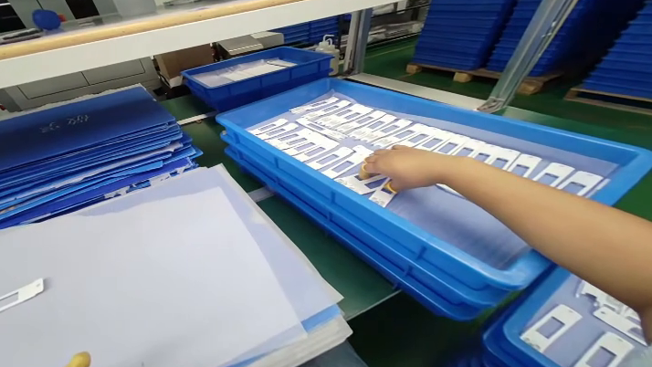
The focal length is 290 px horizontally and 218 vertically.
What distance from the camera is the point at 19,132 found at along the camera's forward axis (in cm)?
47.3

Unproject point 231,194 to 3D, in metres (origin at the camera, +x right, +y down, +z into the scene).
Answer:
(-0.164, 0.030, 0.507)

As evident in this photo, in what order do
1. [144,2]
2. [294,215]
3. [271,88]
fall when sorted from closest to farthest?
[144,2] → [294,215] → [271,88]

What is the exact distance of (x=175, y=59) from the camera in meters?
1.084

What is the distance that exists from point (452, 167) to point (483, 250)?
14.5cm

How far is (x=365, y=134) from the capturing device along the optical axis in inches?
26.62

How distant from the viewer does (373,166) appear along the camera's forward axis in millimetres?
501

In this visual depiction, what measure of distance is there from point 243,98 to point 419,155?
754mm

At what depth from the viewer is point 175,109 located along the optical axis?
135.1cm

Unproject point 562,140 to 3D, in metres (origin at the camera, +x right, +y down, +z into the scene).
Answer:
(0.353, -0.103, 0.607)

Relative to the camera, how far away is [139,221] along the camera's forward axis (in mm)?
427

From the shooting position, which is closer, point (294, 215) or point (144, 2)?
point (144, 2)

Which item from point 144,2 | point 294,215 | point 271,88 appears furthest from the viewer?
point 271,88

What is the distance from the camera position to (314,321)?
15.29 inches

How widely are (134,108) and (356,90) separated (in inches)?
22.65

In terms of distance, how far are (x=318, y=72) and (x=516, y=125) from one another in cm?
76.1

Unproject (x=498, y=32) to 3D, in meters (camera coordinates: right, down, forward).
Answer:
(1.280, -1.554, 2.539)

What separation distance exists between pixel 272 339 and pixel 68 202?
1.708 feet

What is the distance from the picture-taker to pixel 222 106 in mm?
969

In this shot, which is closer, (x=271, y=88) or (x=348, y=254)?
(x=348, y=254)

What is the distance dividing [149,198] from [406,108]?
2.020ft

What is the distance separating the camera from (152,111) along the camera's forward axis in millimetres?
590

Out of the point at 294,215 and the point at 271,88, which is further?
the point at 271,88
